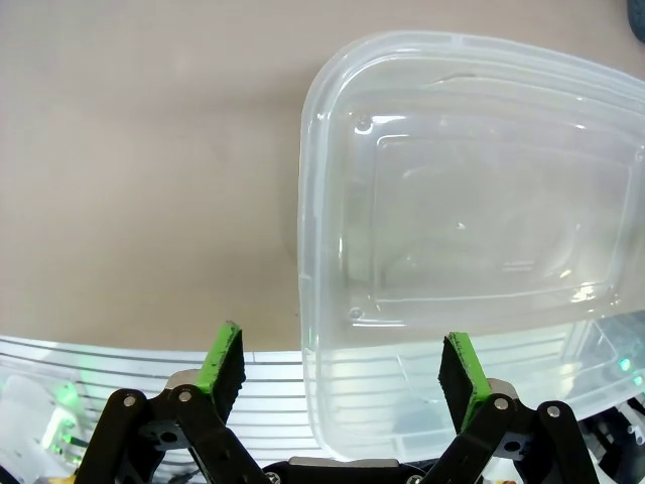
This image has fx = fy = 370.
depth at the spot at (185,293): 24 centimetres
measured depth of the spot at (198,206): 22 centimetres
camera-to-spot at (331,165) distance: 21 centimetres
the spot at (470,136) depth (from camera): 21 centimetres
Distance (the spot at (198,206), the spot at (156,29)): 11 centimetres
